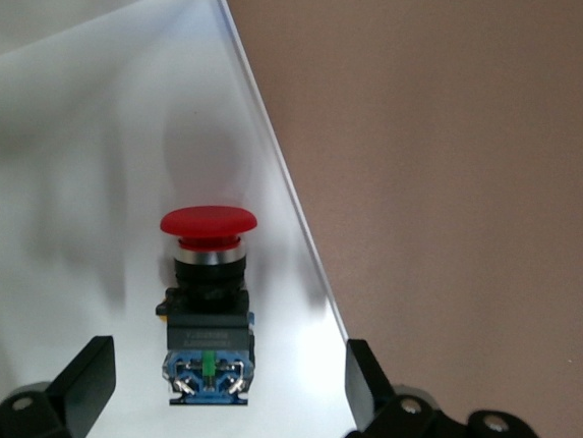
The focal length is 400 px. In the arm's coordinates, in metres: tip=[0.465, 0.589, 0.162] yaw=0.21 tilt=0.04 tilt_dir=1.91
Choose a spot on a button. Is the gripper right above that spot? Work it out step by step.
Button: pixel (207, 300)
Going straight down, the gripper lands at: (233, 348)
Gap right in the image ≈ -0.010 m
Gap up in the image ≈ 0.022 m
Image right, in the arm's axes = (cos(yaw), sin(yaw)) = (cos(0.21), sin(0.21)) = (0.978, 0.208)
Image up, in the arm's axes = (-sin(yaw), cos(yaw)) = (-0.208, 0.978)
Move = gap right * image right + gap up * image up = -0.010 * (0.978, 0.208) + 0.022 * (-0.208, 0.978) = (-0.014, 0.019) m
New position = tip + move = (0.465, 0.589) + (-0.014, 0.019) = (0.451, 0.608) m
Distance to move = sqrt((-0.014)^2 + 0.019^2) = 0.024 m
Lined up (within 0.02 m)? 0.024 >= 0.02, so no
